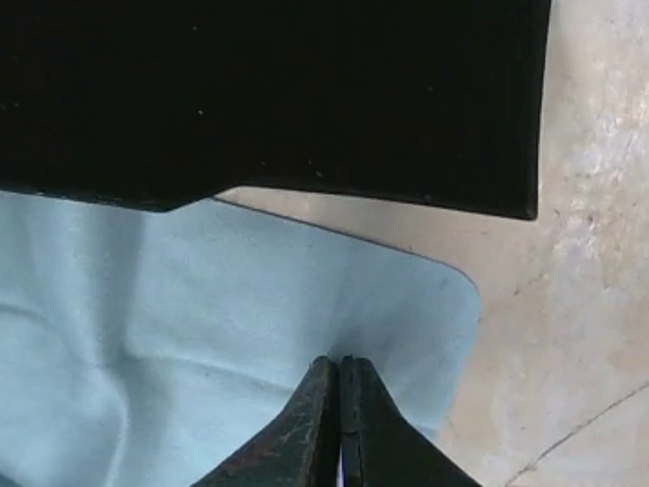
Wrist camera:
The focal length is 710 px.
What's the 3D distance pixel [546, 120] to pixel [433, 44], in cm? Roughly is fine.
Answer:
About 3 cm
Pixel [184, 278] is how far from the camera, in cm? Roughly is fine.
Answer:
About 15 cm
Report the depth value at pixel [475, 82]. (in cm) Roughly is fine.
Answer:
About 11 cm
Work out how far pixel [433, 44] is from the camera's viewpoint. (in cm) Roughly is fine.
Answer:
About 11 cm
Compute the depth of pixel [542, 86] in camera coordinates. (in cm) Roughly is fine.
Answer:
About 12 cm
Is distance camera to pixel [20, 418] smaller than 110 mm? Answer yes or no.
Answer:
No
